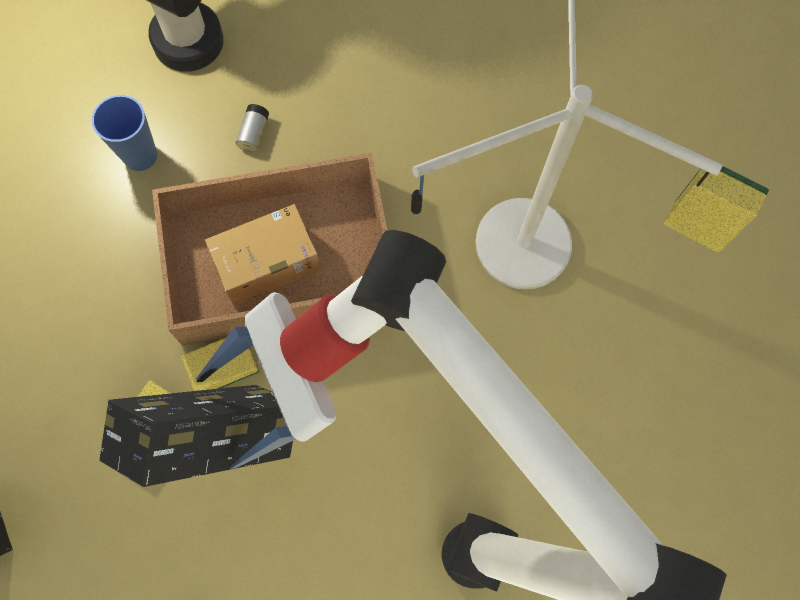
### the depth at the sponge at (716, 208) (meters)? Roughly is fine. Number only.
0.9

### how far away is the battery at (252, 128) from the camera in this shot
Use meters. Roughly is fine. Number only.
1.2

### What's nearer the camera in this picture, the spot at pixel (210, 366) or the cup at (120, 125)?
spot at pixel (210, 366)

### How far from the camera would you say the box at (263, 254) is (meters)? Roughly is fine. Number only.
1.1

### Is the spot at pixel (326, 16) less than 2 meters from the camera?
yes

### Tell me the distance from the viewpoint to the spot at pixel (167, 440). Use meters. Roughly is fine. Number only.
0.8

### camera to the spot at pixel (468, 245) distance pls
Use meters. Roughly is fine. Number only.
1.2

